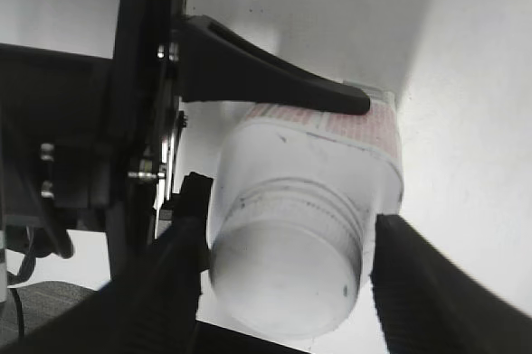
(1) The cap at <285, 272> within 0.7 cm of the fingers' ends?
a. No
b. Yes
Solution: a. No
